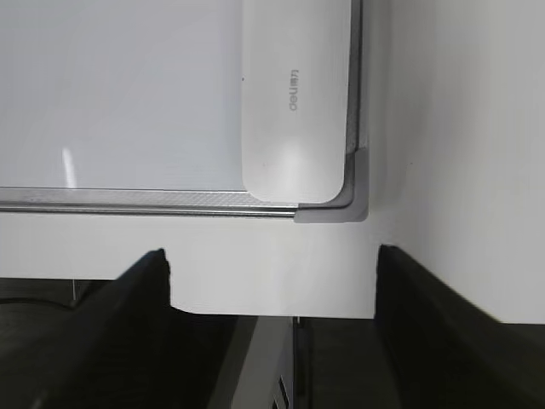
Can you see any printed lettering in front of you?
Yes.
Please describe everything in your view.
I'm looking down at a white table with a whiteboard-like panel on it, edged with a silvery metal frame and a grey plastic corner. A white, rounded object marked 'deli' lies over the right side of the panel. My two dark gripper fingers are blurry at the bottom, and the area past the table's edge is dark, with a grey support below it.
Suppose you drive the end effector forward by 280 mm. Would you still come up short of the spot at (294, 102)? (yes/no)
no
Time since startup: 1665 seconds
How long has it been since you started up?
It has been 1665 seconds since I started up.
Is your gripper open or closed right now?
It's open.
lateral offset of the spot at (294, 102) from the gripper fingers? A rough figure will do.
Approximately 17 mm to the right.
